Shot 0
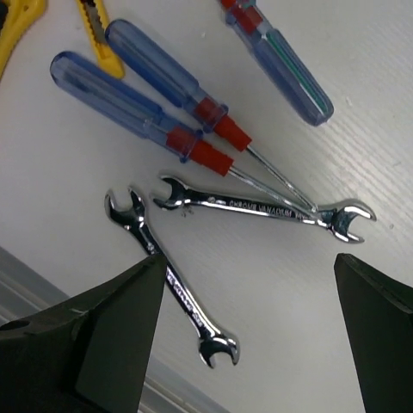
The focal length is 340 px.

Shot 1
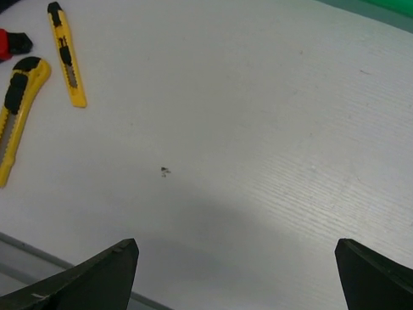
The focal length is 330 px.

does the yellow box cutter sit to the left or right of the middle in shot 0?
left
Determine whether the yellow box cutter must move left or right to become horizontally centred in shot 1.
right
